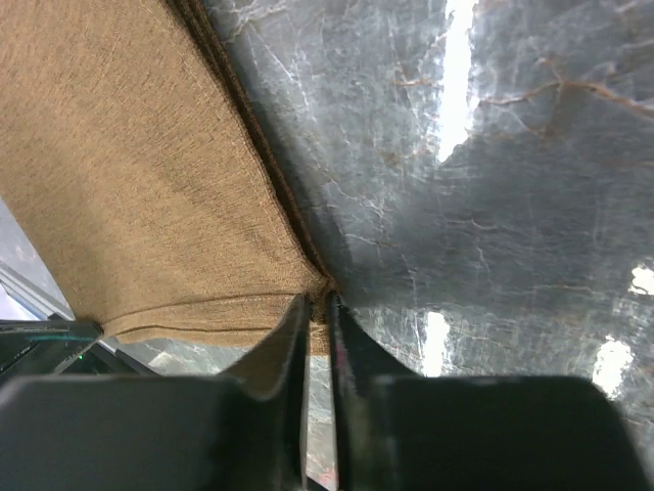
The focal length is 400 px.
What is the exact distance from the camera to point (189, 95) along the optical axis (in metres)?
0.145

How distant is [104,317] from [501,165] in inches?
11.09

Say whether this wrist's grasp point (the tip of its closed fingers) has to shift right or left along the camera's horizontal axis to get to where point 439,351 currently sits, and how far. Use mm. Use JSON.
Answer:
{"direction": "right", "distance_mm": 41}

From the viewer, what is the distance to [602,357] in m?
0.102

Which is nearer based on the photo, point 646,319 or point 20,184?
point 646,319

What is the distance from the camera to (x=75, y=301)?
0.283 m

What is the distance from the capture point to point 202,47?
0.127 meters

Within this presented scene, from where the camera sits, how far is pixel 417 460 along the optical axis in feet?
0.134

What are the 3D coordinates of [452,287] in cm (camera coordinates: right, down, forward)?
(3.8, 1.2, 11.8)

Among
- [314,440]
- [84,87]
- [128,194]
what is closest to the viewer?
[84,87]

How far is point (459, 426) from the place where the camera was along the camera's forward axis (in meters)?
0.034

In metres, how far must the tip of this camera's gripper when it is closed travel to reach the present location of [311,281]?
0.009

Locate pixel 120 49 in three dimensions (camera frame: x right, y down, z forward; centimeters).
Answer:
(-7.9, -7.6, 15.2)

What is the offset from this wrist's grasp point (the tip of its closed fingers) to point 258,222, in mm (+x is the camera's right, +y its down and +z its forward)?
(-24, -30, 6)

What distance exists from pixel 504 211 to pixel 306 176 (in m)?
0.061

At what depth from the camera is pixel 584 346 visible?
0.338 feet

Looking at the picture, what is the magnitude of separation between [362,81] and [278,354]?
7.0 centimetres

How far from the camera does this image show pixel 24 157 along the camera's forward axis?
246 mm

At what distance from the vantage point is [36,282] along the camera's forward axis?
46.3 centimetres

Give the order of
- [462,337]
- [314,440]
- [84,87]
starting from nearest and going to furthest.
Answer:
[462,337], [84,87], [314,440]

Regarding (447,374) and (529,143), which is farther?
(447,374)

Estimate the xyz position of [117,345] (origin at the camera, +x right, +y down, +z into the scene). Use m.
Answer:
(-0.204, 0.097, 0.389)

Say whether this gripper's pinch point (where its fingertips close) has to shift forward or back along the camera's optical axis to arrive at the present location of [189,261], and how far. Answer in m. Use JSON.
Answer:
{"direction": "forward", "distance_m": 0.046}

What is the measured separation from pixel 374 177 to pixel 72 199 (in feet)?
0.697

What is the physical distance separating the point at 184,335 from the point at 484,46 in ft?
0.707

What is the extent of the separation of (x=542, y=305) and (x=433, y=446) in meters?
0.080
